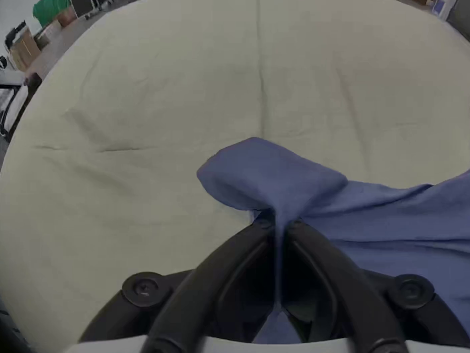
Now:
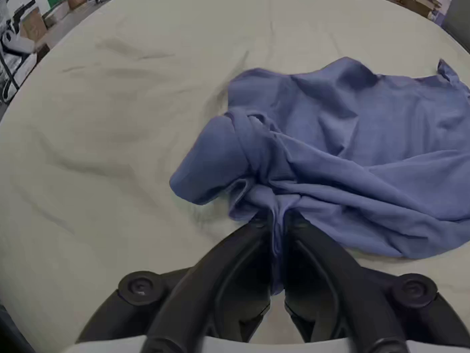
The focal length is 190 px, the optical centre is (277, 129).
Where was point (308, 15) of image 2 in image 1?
[310, 47]
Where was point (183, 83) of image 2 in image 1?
[160, 207]
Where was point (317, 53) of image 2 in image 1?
[329, 127]
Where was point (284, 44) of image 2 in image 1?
[284, 118]
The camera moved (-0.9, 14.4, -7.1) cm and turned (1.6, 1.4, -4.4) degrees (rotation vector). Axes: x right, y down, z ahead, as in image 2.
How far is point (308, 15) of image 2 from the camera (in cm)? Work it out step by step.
In image 1: (310, 47)
Lens distortion: too large to triangulate
Depth by eye ≈ 42.4 cm
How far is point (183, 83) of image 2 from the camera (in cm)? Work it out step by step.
In image 1: (160, 207)
Lens distortion: too large to triangulate
Depth by eye ≈ 24.0 cm
